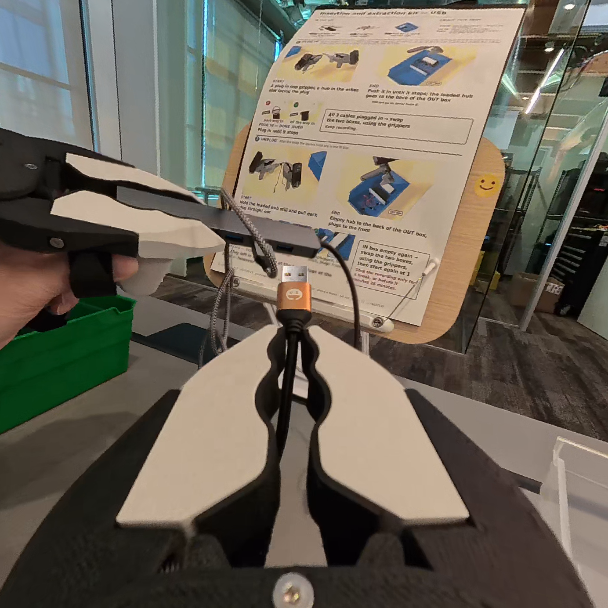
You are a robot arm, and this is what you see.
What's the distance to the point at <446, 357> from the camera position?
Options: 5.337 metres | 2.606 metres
2.606 metres

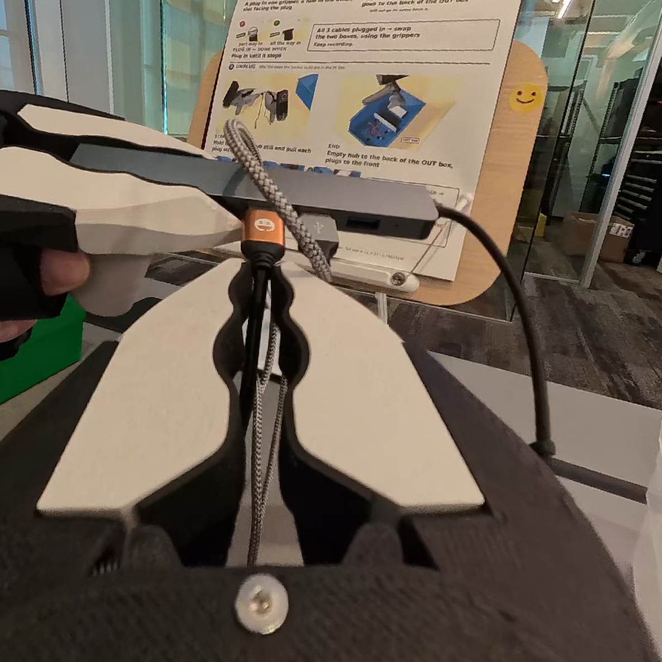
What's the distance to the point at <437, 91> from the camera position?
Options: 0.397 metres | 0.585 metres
0.397 metres

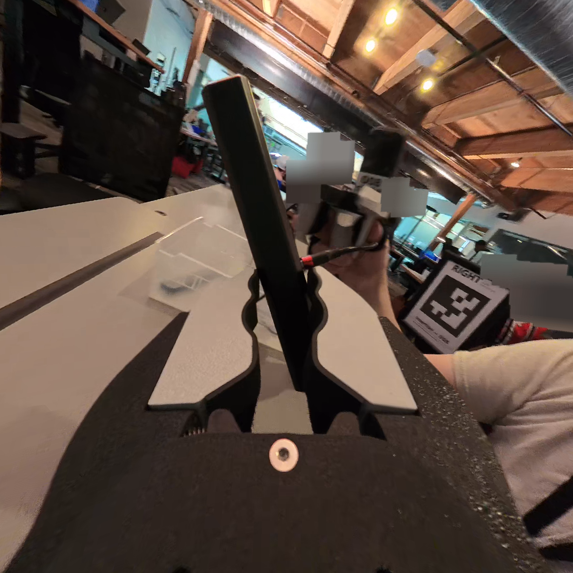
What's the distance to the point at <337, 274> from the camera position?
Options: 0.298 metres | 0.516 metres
0.298 metres

